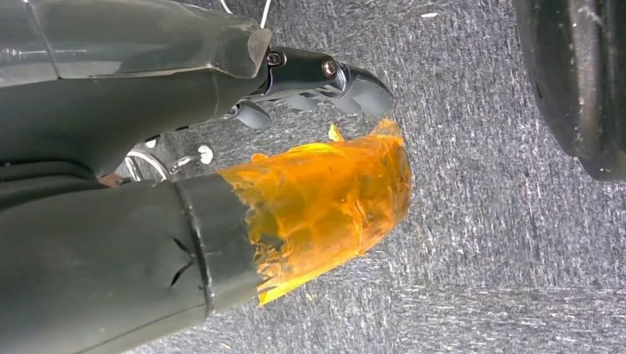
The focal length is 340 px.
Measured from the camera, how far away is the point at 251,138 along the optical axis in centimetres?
77.5

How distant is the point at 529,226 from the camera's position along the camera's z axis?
1.694 ft

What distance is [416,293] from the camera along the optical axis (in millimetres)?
635

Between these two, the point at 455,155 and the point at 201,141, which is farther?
the point at 201,141

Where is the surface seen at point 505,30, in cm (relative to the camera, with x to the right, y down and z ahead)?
(28.4, -21.7, 48.8)

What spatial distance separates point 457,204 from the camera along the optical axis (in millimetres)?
570

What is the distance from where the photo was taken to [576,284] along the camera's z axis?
1.616 ft

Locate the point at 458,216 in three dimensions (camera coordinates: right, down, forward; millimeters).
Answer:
(248, 68, 572)

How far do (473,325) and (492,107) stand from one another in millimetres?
374

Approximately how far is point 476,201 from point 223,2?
638 millimetres

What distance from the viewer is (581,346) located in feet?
1.65

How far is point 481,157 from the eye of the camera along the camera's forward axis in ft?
1.76

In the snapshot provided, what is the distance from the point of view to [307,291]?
0.78 m

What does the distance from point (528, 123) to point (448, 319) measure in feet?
1.20

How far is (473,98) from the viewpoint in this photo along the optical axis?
0.53 m

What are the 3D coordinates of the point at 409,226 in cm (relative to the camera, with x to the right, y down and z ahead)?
(17.8, 9.2, 62.1)

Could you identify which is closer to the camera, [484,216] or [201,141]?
[484,216]

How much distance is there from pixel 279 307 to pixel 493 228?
529 mm

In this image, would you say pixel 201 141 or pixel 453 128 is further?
pixel 201 141

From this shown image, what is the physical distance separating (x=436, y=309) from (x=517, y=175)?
28.2 centimetres

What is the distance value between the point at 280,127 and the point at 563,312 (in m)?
0.59
